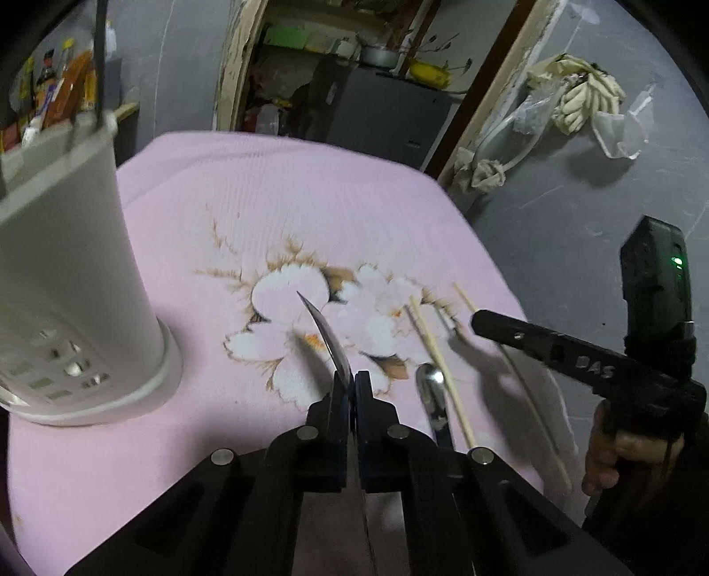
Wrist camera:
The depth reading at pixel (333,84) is 32.2 inches.
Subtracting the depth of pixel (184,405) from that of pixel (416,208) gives 8.2 inches.
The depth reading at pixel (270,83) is 47.7 inches.
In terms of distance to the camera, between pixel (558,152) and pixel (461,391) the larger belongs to pixel (558,152).
